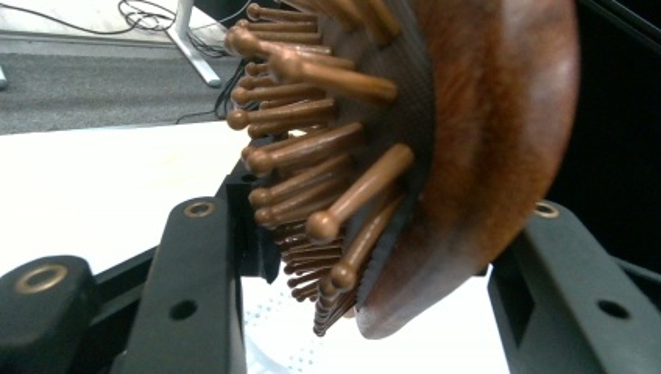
I'm trying to figure out if the point at x=189, y=357 or the point at x=74, y=94 is closer to the camera. Which?
The point at x=189, y=357.
What's the camera depth reading for the point at x=429, y=348, in centimeters?
33 centimeters.
Give me the range from the camera to the point at x=426, y=141. [centimeters]
6 centimeters.
distance camera the point at x=435, y=348
[centimeters]
34 centimeters.
Tell me the distance from the camera to the point at x=417, y=69. [centimeters]
6 centimeters.
Estimate the distance that separates the point at x=189, y=357 and the point at x=74, y=94. [centimeters]
149 centimeters.
